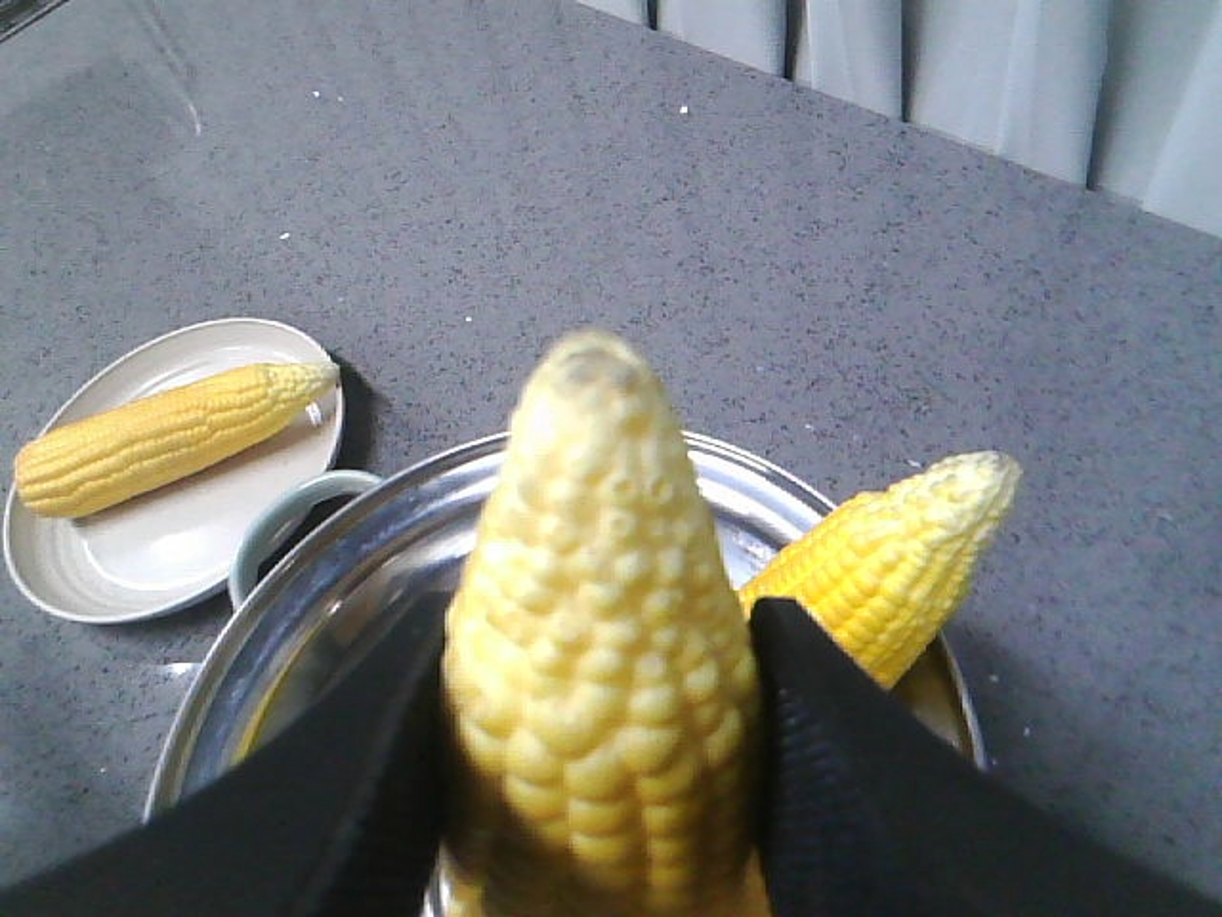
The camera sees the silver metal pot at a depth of 32.4 cm.
